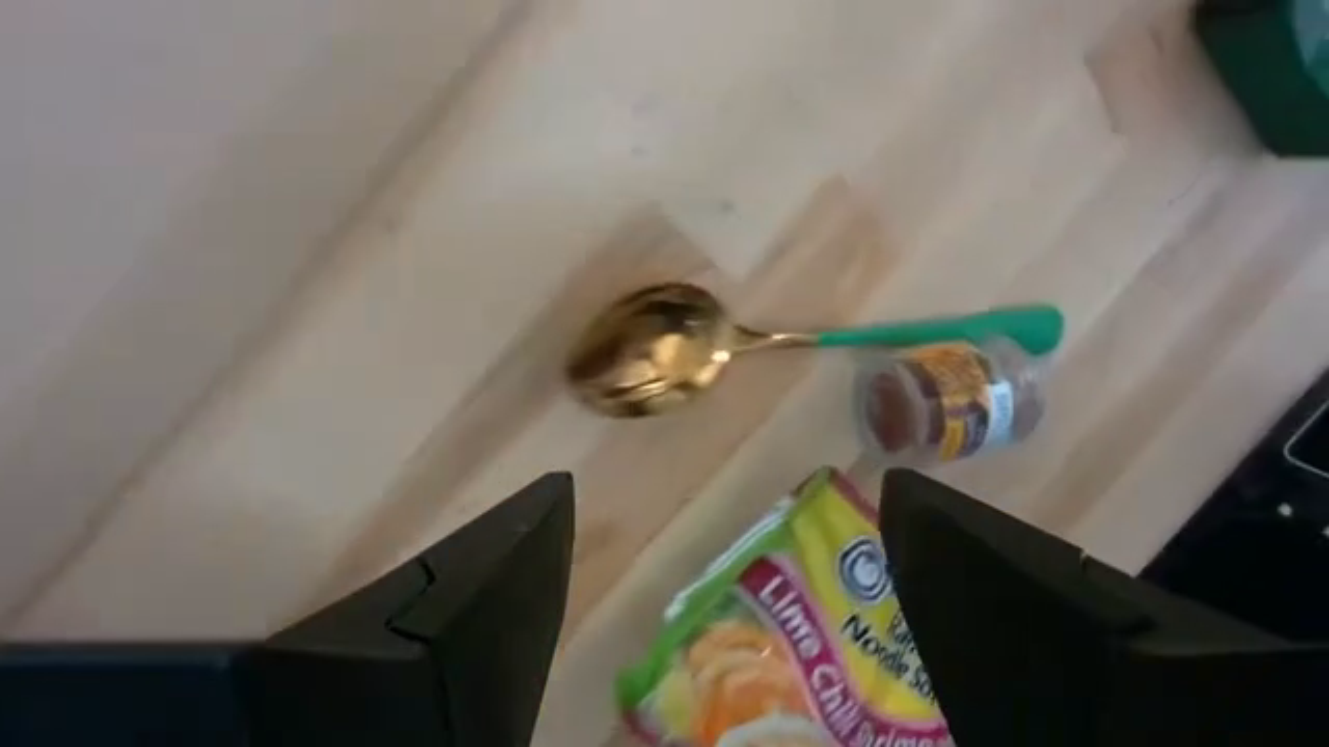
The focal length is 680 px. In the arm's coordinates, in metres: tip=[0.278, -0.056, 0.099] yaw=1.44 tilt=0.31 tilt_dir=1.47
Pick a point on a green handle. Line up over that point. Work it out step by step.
Green handle: pixel (945, 330)
Spot straight below the gripper: (597, 331)
Error right in the image ≈ 0.135 m
Error up in the image ≈ -0.013 m
Image right, in the arm's axes = (cos(yaw), sin(yaw)) = (cos(1.44), sin(1.44)) = (0.130, 0.991)
Image up, in the arm's axes = (-sin(yaw), cos(yaw)) = (-0.991, 0.130)
Move = error right × image right + error up × image up = 0.135 × (0.130, 0.991) + (-0.013) × (-0.991, 0.130) = (0.030, 0.132) m
New position = tip + move = (0.278, -0.056) + (0.030, 0.132) = (0.308, 0.076) m
Distance to move = √(0.030² + 0.132²) = 0.135 m
Lined up before the move (within 0.02 m)? 0.135 ≥ 0.02, so no
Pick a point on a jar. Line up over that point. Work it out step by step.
Jar: pixel (945, 399)
Spot straight below the gripper: (597, 331)
Error right in the image ≈ 0.111 m
Error up in the image ≈ -0.026 m
Image right, in the arm's axes = (cos(yaw), sin(yaw)) = (cos(1.44), sin(1.44)) = (0.130, 0.991)
Image up, in the arm's axes = (-sin(yaw), cos(yaw)) = (-0.991, 0.130)
Move = error right × image right + error up × image up = 0.111 × (0.130, 0.991) + (-0.026) × (-0.991, 0.130) = (0.040, 0.107) m
New position = tip + move = (0.278, -0.056) + (0.040, 0.107) = (0.318, 0.051) m
Distance to move = √(0.040² + 0.107²) = 0.114 m
Lined up before the move (within 0.02 m)? 0.114 ≥ 0.02, so no
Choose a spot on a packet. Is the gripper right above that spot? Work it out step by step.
Packet: pixel (800, 621)
Spot straight below the gripper: (597, 331)
Error right in the image ≈ 0.061 m
Error up in the image ≈ -0.100 m
Image right, in the arm's axes = (cos(yaw), sin(yaw)) = (cos(1.44), sin(1.44)) = (0.130, 0.991)
Image up, in the arm's axes = (-sin(yaw), cos(yaw)) = (-0.991, 0.130)
Move = error right × image right + error up × image up = 0.061 × (0.130, 0.991) + (-0.100) × (-0.991, 0.130) = (0.107, 0.047) m
New position = tip + move = (0.278, -0.056) + (0.107, 0.047) = (0.385, -0.009) m
Distance to move = √(0.107² + 0.047²) = 0.117 m
Lined up (within 0.02 m)? 0.117 ≥ 0.02, so no
